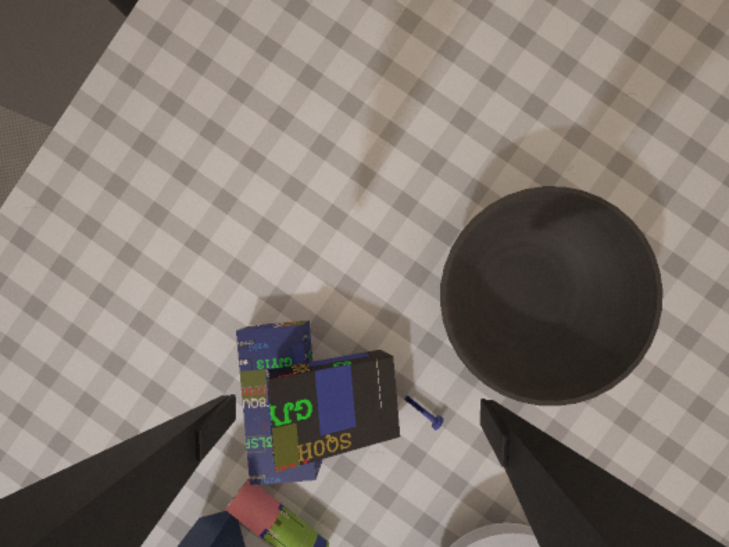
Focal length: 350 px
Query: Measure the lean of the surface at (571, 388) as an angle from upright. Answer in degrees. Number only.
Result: 14
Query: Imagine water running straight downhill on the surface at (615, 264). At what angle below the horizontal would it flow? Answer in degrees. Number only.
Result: 58
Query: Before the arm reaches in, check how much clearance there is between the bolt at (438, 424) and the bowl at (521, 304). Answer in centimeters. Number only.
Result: 4.8
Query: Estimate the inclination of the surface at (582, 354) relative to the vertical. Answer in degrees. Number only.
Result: 37
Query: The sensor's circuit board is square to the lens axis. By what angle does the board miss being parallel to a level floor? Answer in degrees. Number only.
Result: 4
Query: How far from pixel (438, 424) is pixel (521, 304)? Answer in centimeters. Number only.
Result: 9.6
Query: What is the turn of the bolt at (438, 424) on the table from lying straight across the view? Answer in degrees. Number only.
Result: 38
